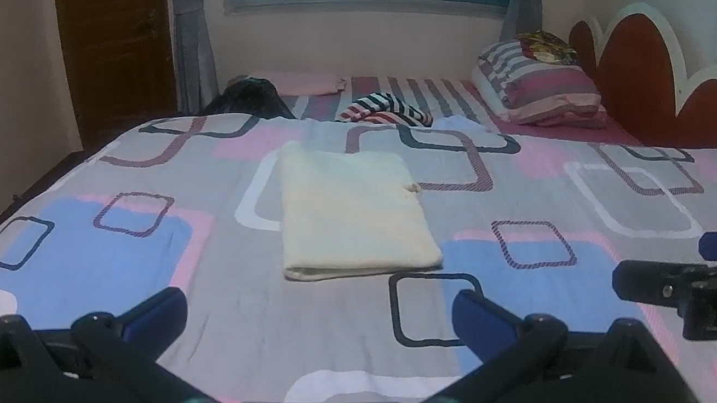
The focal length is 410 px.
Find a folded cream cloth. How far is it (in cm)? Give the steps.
Position in the image: (354, 218)
Opposite edges: (282, 212), (419, 201)
Apparent span = √((419 − 282)² + (212 − 201)²) = 137 px
Physical span ≈ 19.7 cm
Depth = focal length × physical span / apparent span = 410 × 19.7 / 137 = 59.0 cm
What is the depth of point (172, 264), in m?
0.46
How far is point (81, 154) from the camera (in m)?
2.62
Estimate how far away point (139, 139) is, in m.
0.79
